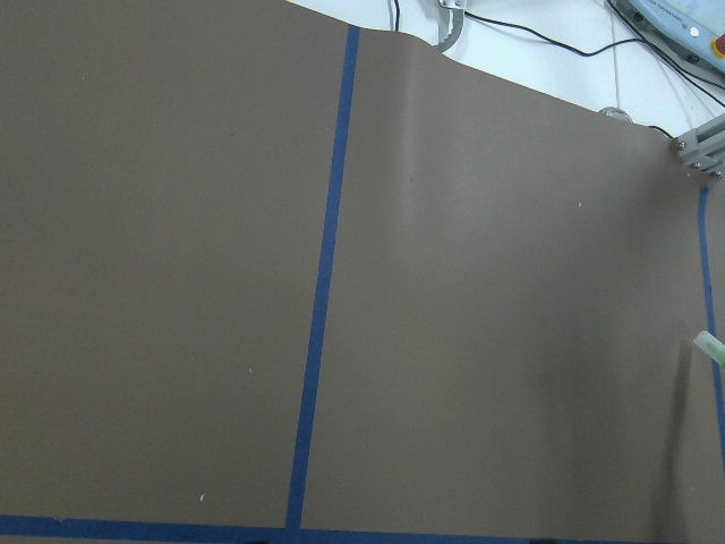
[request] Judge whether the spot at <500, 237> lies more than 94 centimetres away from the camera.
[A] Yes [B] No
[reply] [B]
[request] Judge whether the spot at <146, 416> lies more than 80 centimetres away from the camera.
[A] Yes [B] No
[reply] [B]
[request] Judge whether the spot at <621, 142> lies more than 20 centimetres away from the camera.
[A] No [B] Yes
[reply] [B]
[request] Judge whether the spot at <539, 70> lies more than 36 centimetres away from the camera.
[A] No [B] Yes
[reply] [B]
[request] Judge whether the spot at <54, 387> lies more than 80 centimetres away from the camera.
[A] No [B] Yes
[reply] [A]
